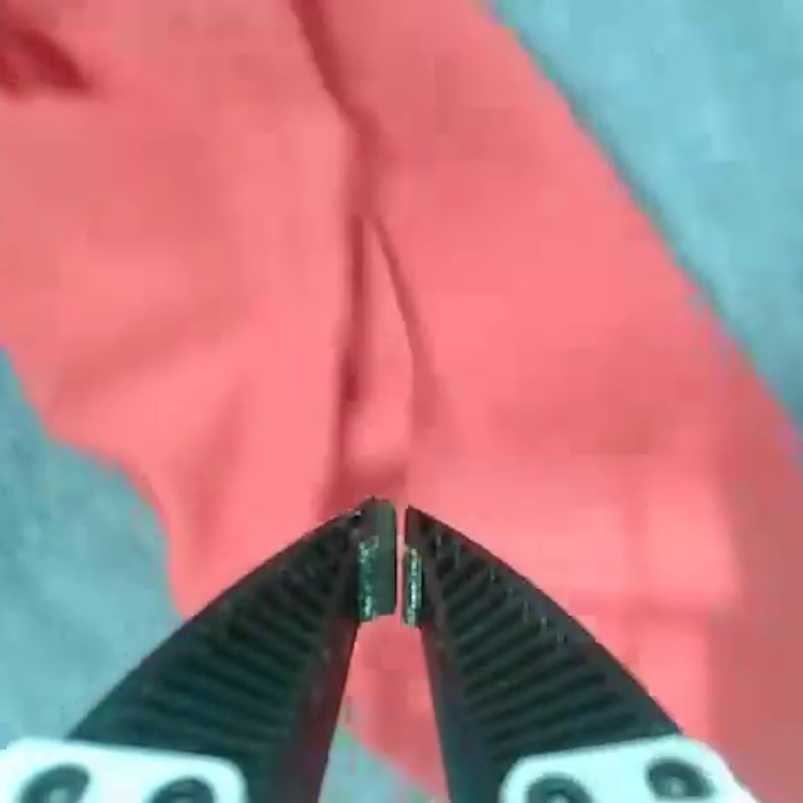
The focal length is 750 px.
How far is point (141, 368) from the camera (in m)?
0.173
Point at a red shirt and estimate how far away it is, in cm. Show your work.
Pixel: (469, 320)
Edge pixels: (174, 591), (648, 223)
Size in pixels = sqrt((648 - 174)^2 + (591 - 223)^2) = 600 px
Physical size ≈ 14.8 cm
Depth = focal length * physical size / size in pixels = 750 * 14.8 / 600 = 18.5 cm
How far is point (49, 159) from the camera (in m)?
0.155
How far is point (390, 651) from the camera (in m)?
0.202
